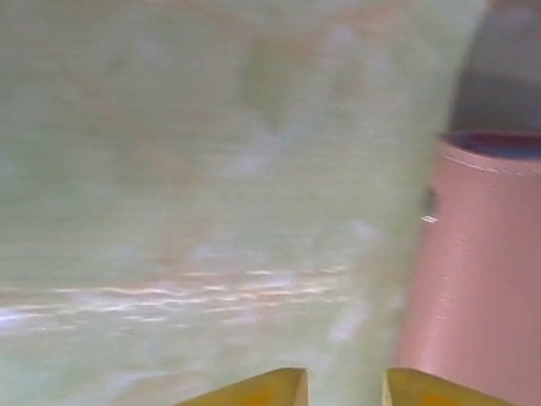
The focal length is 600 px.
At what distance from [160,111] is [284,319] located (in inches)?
2.32

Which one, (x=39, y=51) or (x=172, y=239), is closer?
(x=39, y=51)

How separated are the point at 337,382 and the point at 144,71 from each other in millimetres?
94

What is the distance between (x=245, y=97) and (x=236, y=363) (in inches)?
2.54

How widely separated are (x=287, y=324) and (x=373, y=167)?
4.3 cm

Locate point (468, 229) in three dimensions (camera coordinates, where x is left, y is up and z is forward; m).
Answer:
(-0.044, -0.006, 0.129)

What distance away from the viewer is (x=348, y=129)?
13.6 cm

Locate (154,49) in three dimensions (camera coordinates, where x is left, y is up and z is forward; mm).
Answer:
(22, 29, 117)

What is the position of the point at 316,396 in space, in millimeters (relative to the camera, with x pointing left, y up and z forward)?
(-12, -50, 159)

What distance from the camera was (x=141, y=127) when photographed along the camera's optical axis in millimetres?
122

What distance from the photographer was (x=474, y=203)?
0.127m

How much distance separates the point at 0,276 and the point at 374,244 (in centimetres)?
8.2

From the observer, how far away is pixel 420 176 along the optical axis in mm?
147

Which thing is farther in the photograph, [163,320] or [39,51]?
[163,320]

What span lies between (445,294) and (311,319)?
3.4cm

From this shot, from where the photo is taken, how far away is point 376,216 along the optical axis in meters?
0.146

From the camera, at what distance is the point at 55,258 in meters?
0.125

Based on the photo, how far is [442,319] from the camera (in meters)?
0.137

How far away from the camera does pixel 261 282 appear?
14.2 cm

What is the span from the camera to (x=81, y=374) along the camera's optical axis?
0.446 ft

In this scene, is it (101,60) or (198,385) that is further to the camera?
(198,385)
